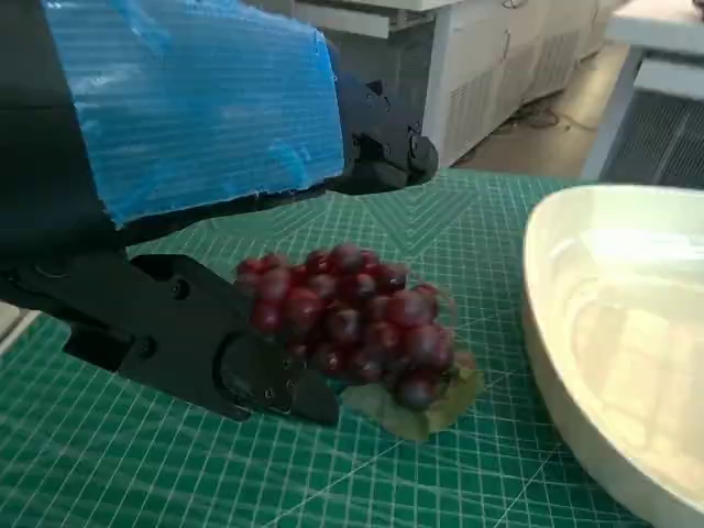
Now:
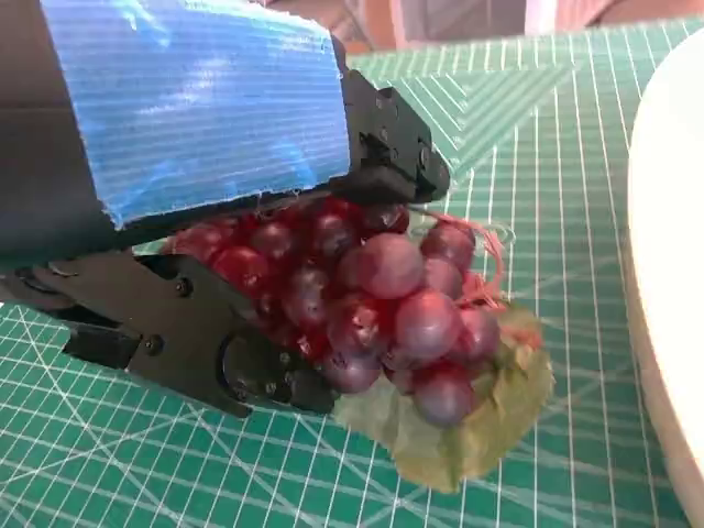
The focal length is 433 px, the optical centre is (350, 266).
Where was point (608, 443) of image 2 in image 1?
[512, 406]
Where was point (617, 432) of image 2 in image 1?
[516, 401]
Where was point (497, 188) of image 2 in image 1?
[439, 264]
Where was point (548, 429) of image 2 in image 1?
[480, 400]
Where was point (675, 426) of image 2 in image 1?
[548, 362]
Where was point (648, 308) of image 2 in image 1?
[536, 315]
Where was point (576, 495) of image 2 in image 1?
[498, 432]
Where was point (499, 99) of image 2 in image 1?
[434, 207]
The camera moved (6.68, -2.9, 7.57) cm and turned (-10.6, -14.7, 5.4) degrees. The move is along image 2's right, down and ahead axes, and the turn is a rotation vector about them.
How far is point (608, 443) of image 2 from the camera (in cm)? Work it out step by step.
Match in image 1: (512, 406)
Lens distortion: small
Corrected for the turn = (512, 406) rotated by (10.6, 14.7, -5.4) degrees = (656, 312)
Disparity in y = 312 − 443 = -131 px
Pixels from centre = 312 − 266 = 46 px
Depth = (focal length × move down − pixels from centre × move ahead) / disparity = (433 × (-2.9) − 46 × 7.57) / (-131) = (-1255.7 − 348.22) / (-131) = -1603.92 / (-131) = 12.2 cm
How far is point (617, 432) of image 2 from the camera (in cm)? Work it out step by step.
Match in image 1: (516, 401)
Lens distortion: small
Corrected for the turn = (516, 401) rotated by (10.6, 14.7, -5.4) degrees = (661, 307)
Disparity in y = 307 − 432 = -125 px
Pixels from centre = 307 − 266 = 41 px
Depth = (focal length × move down − pixels from centre × move ahead) / disparity = (433 × (-2.9) − 41 × 7.57) / (-125) = (-1255.7 − 310.37) / (-125) = -1566.07 / (-125) = 12.5 cm
